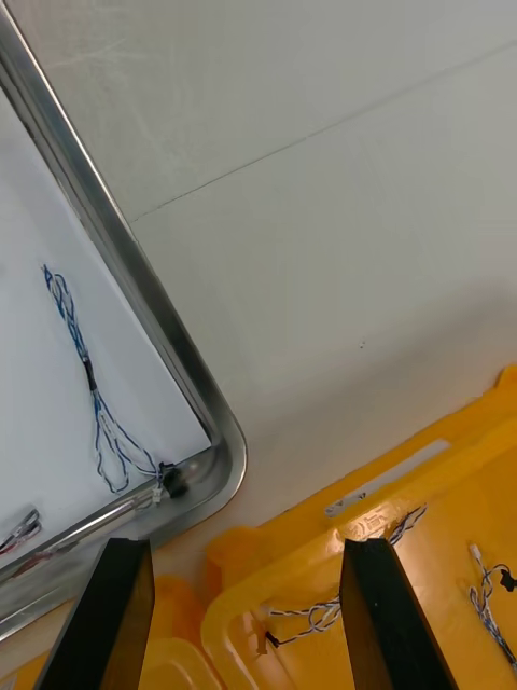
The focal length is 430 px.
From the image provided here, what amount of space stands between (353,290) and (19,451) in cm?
23.6

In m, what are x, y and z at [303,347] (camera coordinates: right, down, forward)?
(0.036, 0.002, 0.286)

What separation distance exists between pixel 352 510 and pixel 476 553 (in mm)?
156

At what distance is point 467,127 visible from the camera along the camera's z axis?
0.293 meters

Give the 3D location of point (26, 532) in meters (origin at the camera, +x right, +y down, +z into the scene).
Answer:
(-0.138, 0.116, 0.261)

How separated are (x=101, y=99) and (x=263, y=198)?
0.111m

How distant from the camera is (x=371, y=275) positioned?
0.290 meters

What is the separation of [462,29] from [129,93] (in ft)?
0.749

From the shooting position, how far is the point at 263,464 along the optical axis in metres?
0.289

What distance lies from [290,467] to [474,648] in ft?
0.723

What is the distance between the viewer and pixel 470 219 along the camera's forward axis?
0.984 feet

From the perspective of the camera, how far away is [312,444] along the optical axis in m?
0.294

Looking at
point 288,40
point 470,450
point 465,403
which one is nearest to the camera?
point 470,450

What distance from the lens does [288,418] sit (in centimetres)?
28.9

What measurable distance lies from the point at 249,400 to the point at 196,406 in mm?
36

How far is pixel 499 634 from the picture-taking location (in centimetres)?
33.4

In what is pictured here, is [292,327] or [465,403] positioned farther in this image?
[465,403]

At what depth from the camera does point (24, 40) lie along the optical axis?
227mm

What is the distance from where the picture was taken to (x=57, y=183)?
9.69 inches

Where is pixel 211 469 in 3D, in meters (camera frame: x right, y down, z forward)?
(-0.024, 0.078, 0.268)

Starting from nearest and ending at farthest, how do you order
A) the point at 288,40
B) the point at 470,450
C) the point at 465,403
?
the point at 470,450
the point at 288,40
the point at 465,403

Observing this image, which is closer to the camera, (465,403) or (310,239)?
(310,239)

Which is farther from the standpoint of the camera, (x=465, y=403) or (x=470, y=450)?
(x=465, y=403)
